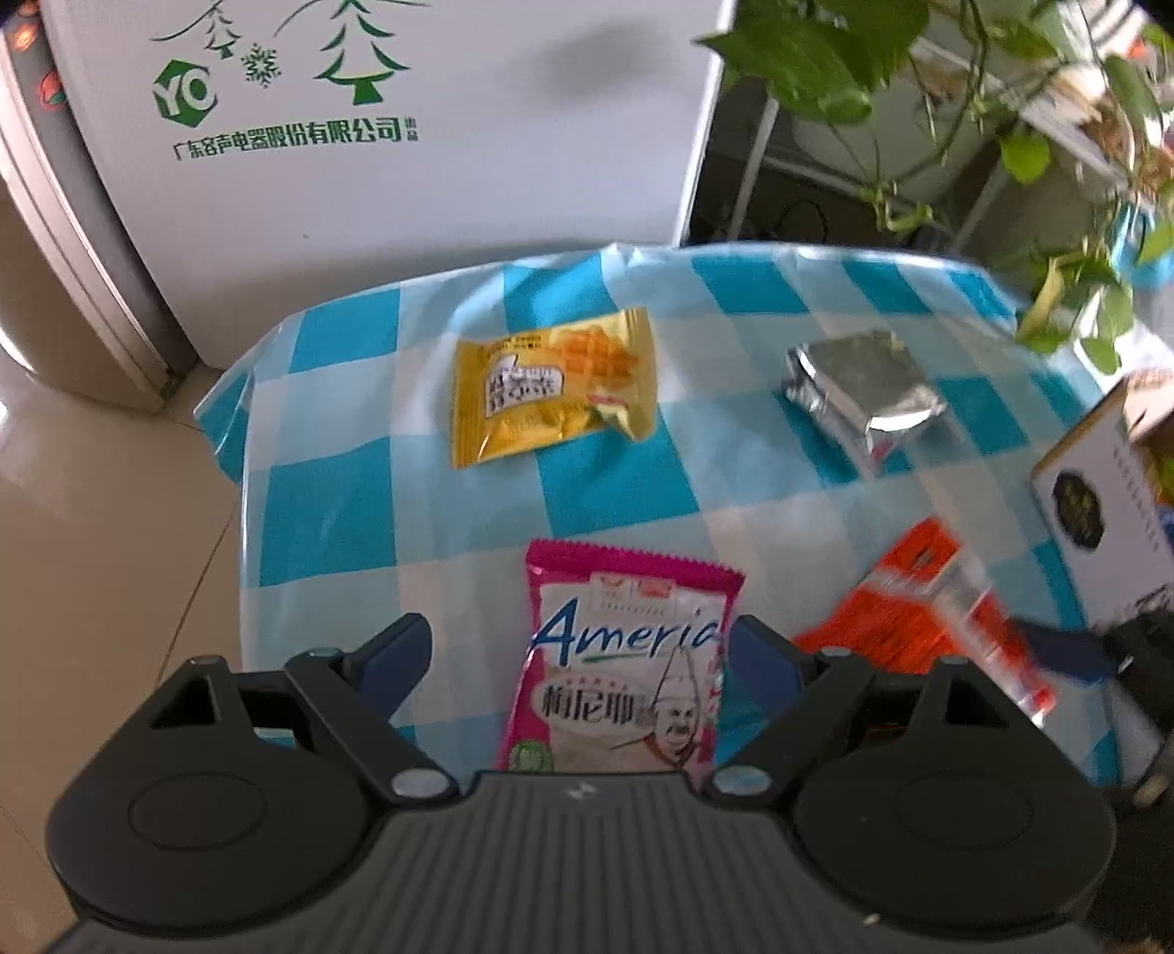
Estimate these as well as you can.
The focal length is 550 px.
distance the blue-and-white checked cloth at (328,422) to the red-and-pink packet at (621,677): 6.3 in.
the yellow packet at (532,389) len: 3.3 in.
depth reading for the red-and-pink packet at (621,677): 6.0 in.
